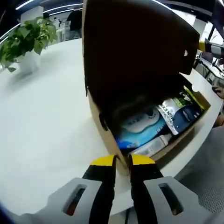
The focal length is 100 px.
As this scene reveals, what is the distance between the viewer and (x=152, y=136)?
18.5cm

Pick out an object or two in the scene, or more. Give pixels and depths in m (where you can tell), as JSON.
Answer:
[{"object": "lid", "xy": [133, 47], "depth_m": 0.151}, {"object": "soft packets", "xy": [145, 125], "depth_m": 0.193}, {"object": "shoe box", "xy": [110, 140]}]

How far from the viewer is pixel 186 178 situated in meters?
0.140

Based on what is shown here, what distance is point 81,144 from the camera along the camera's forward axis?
7.83 inches

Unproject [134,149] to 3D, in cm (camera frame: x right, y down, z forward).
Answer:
(4.1, 7.2, 17.3)

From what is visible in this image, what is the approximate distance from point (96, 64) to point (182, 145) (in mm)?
276

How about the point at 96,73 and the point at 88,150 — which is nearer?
the point at 96,73

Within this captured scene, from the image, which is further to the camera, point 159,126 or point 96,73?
point 159,126

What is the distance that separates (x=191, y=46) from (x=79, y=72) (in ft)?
1.334

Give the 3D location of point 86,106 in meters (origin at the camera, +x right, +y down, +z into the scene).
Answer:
(-0.070, -0.016, 0.260)

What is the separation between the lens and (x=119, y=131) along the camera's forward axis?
0.624 feet

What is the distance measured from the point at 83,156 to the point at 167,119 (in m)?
0.184

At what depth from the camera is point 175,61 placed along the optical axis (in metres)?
0.210

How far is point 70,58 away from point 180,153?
2.054 ft

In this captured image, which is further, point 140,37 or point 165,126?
point 165,126

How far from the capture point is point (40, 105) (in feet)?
0.827

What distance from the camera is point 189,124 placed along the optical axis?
0.532 ft

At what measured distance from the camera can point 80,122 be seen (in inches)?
8.99
